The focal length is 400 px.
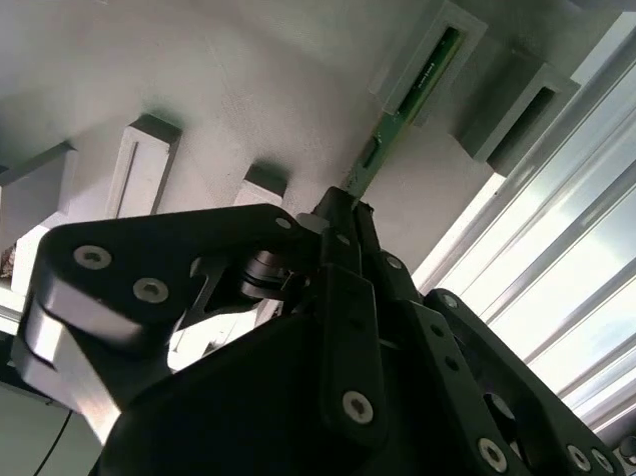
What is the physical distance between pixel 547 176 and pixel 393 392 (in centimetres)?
13.6

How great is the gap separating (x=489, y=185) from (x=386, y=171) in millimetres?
49

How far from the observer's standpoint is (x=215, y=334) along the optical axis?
23.0 centimetres

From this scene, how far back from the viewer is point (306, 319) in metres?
0.088

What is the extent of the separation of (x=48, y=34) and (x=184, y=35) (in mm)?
50

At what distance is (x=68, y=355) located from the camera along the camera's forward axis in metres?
0.068

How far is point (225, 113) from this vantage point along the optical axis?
15.2 cm

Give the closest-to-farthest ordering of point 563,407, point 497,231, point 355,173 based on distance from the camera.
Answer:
1. point 563,407
2. point 355,173
3. point 497,231

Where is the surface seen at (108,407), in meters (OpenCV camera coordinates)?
(-0.033, 0.027, 0.062)

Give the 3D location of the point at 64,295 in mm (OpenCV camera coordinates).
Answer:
(-42, 10, 65)

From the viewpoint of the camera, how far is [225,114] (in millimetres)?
152

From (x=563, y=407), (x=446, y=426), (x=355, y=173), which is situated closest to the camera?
(x=446, y=426)

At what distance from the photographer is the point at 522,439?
3.48 inches

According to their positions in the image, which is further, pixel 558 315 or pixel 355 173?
pixel 558 315

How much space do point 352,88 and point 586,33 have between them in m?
0.081

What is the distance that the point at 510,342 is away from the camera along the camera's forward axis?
0.222 metres

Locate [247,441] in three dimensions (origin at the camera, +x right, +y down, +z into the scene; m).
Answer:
(-0.010, 0.030, 0.058)

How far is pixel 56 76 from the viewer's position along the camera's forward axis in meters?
0.148

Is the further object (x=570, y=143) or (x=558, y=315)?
(x=558, y=315)

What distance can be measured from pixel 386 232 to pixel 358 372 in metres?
0.113

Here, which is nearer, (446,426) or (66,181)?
(446,426)

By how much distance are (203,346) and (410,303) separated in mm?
169

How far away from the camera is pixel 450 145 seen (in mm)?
155
